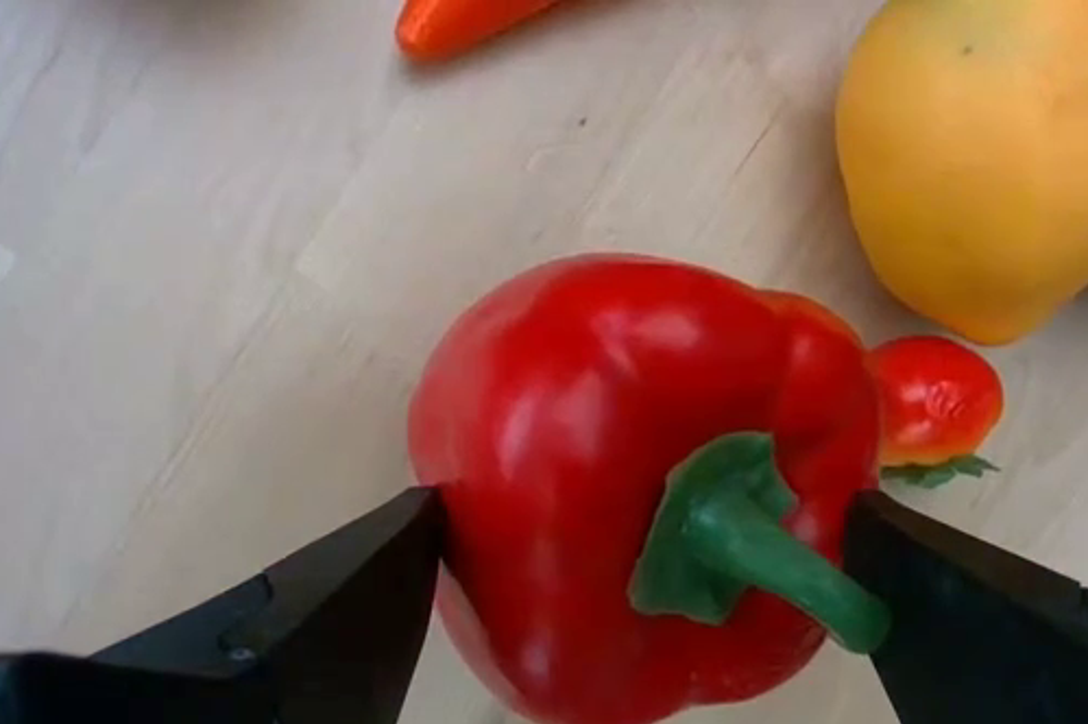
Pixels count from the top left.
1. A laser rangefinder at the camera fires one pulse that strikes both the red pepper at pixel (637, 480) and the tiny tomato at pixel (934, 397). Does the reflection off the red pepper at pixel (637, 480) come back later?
no
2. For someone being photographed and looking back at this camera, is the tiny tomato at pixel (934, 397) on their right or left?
left
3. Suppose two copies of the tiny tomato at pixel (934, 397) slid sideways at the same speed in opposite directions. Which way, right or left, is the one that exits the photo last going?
left
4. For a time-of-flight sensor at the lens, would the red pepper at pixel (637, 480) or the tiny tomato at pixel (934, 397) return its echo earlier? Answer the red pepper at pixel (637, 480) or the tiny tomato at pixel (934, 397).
the red pepper
